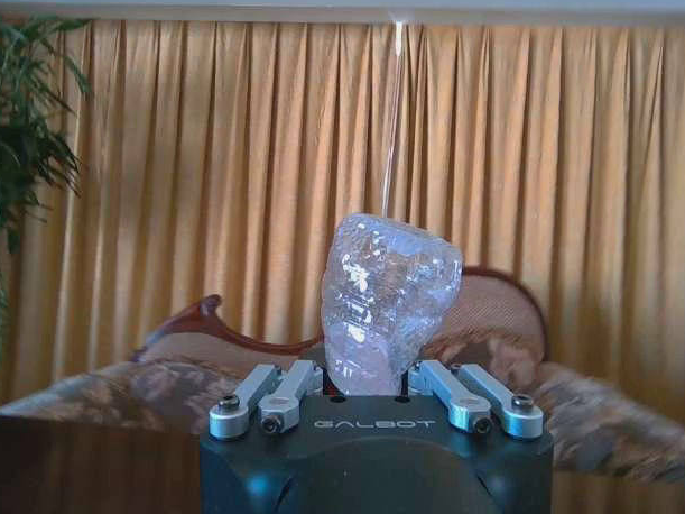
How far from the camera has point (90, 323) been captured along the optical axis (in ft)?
7.98

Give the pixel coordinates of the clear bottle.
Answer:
[388,301]

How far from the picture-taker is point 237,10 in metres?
2.30

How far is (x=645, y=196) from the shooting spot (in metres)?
2.27

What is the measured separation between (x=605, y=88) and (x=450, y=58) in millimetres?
828

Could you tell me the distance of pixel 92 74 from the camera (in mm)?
2436

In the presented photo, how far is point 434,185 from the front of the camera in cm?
234.4

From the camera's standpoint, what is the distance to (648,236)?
2262 mm

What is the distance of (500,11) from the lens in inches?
84.57

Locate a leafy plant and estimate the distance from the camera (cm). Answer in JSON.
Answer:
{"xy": [18, 130], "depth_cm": 177.7}

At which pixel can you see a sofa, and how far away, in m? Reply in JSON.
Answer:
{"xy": [154, 372], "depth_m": 1.564}

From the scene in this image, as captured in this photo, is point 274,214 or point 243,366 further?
point 274,214

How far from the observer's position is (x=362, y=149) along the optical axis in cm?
233.4

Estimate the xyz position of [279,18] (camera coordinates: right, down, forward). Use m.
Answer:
(-0.339, -1.289, 2.352)

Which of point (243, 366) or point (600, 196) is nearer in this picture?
point (243, 366)

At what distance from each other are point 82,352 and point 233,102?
5.356 ft

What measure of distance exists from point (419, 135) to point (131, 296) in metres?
1.82

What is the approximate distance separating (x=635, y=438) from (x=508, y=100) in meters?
1.85

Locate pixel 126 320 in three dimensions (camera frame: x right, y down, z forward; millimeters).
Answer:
(-1218, 357, 2447)
